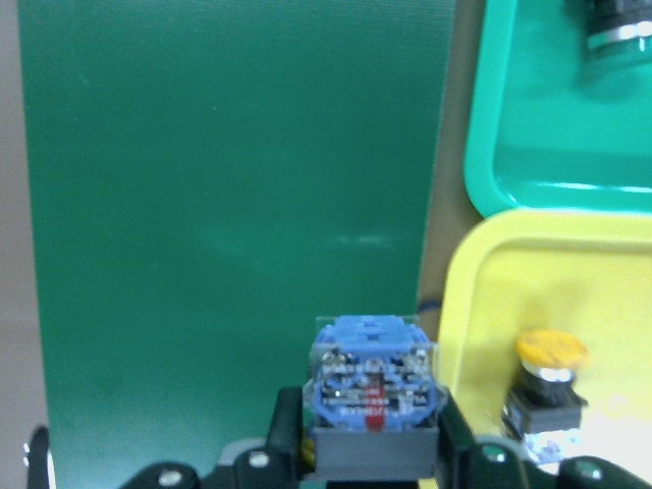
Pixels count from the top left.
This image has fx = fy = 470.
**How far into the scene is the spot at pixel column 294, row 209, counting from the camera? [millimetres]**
183

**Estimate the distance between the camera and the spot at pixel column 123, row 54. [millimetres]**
162

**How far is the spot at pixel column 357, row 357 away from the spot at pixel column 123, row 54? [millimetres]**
129

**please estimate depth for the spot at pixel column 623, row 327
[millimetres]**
291

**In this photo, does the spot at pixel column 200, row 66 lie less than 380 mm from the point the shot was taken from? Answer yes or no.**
Yes

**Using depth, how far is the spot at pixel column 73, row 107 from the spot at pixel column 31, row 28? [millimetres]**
28

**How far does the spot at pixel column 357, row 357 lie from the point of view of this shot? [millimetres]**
144

